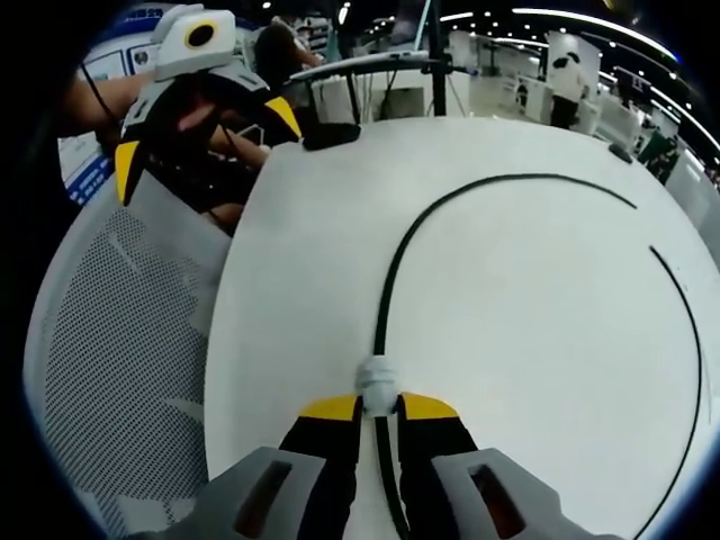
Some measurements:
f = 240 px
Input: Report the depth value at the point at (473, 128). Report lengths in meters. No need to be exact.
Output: Around 0.36 m
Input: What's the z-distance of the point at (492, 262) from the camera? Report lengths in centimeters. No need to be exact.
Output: Around 17 cm
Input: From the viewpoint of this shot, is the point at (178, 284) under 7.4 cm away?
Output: Nope
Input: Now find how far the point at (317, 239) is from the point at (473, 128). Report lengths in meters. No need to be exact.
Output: Around 0.38 m
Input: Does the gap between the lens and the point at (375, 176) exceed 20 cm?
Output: Yep
